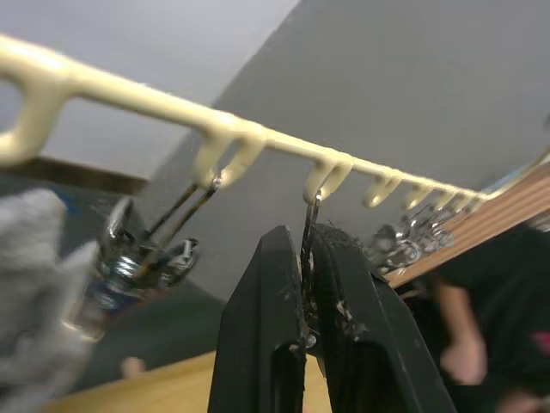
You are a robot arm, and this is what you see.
> How far from the camera would you say the metal clip seen at x=307, y=251 is, in mm? A rough figure will do. Write numbers in words.
eighty-eight millimetres
> Judging from the image, how far is the spot at pixel x=70, y=77 from the metal clip seen at x=307, y=251, in mm? A rough figure will do. Write numbers in words.
sixty-five millimetres
> Looking at this photo, is the spot at pixel x=522, y=270 farther from the camera than the spot at pixel x=406, y=310? (Y/N)
Y
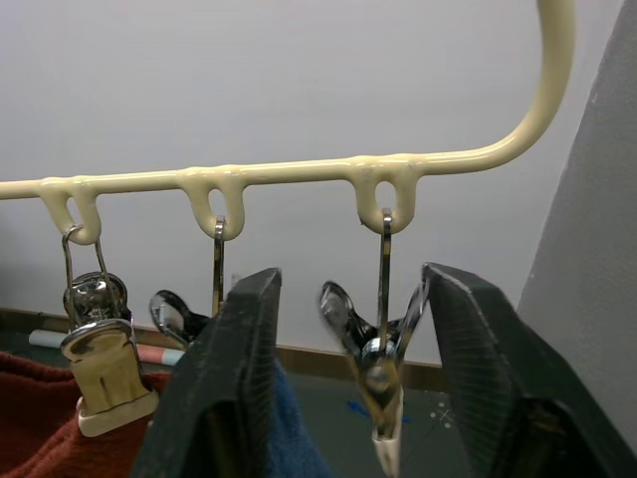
> How far from the camera would you say the spot at pixel x=437, y=288 is, in mm? A rough figure will do. Write numbers in words.
ninety-three millimetres
> Judging from the image, how far is the spot at pixel x=89, y=190 from the spot at pixel x=185, y=174, in mm? A rough figure will do. Write numbers in words.
forty-six millimetres
> Looking at this photo, is the spot at pixel x=475, y=337 farther from the camera than the spot at pixel x=588, y=61? (Y/N)
N
